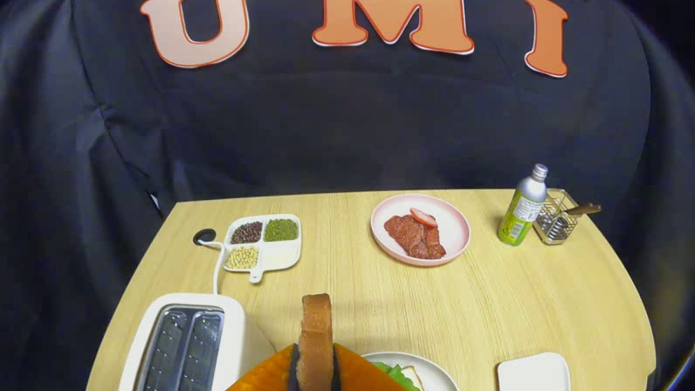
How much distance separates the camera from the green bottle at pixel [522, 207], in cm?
47.9 centimeters
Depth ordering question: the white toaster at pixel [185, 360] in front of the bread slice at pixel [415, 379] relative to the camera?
yes
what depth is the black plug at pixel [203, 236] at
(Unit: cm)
54.3 centimeters
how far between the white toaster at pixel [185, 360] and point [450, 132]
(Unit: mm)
746 millimeters
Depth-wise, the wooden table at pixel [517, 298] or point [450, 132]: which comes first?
the wooden table at pixel [517, 298]
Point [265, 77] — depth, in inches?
24.6 inches
